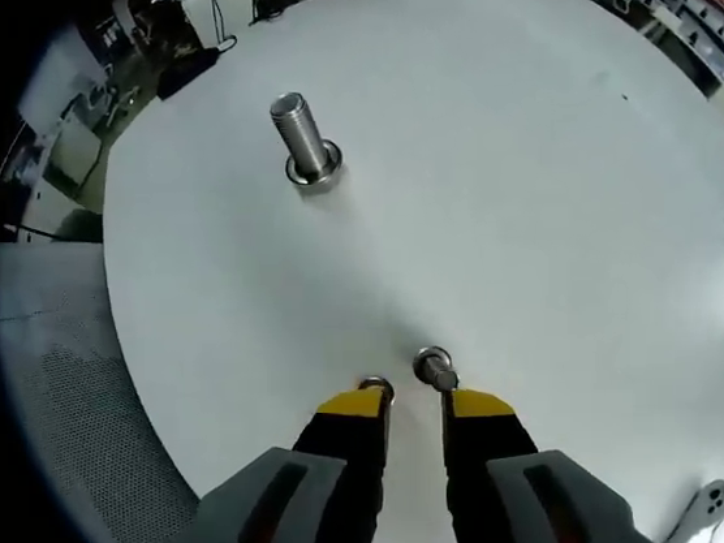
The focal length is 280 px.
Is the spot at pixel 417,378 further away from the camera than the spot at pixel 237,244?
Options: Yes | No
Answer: No
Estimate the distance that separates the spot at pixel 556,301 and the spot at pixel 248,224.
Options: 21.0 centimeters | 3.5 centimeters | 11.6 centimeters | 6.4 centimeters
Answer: 21.0 centimeters
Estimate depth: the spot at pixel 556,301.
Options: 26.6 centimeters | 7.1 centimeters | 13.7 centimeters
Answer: 13.7 centimeters
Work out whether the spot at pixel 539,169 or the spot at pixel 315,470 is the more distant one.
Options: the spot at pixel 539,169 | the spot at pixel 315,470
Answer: the spot at pixel 539,169
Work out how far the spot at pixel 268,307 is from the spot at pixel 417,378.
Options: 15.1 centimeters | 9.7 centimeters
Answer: 9.7 centimeters
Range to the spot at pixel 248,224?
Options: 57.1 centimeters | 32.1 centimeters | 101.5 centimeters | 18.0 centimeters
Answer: 18.0 centimeters
